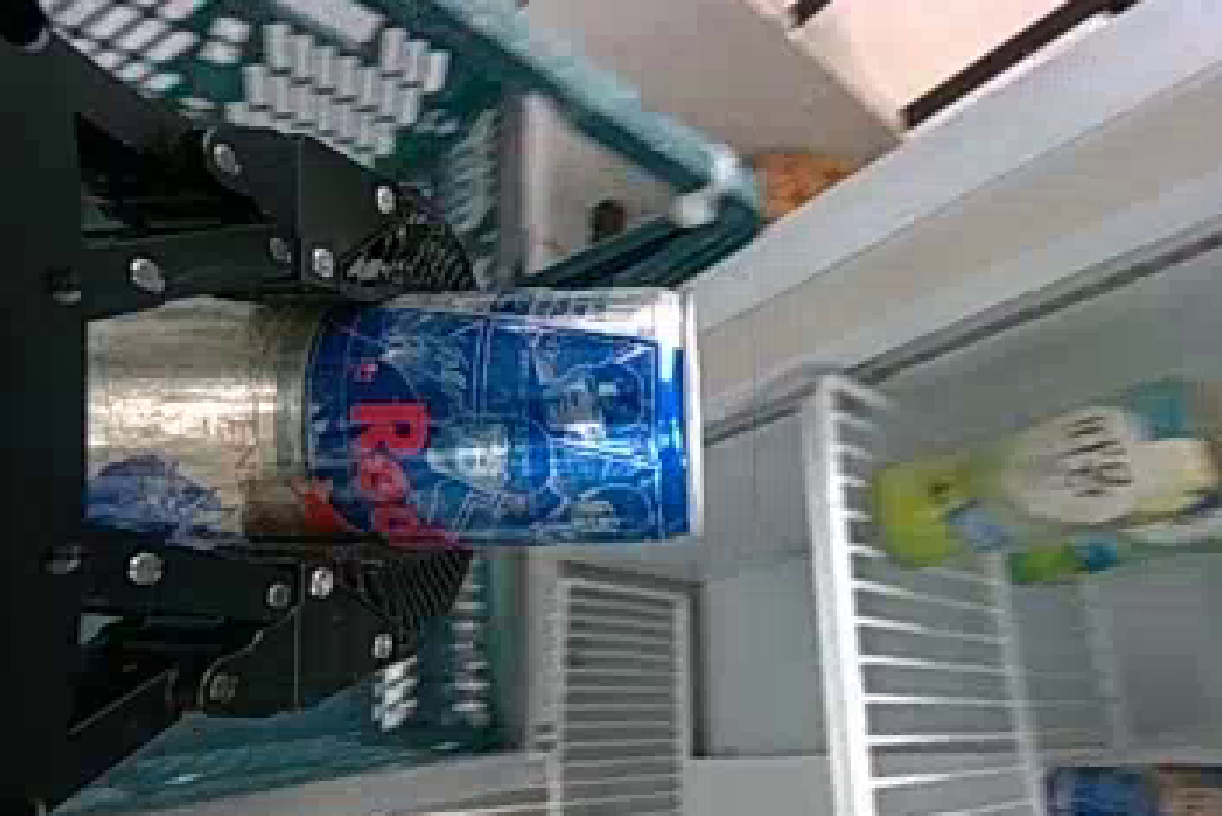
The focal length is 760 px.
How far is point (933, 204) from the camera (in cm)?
28.9
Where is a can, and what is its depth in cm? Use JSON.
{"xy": [425, 422], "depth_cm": 13.9}
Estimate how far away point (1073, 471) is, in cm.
30.7
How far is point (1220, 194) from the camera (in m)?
0.28
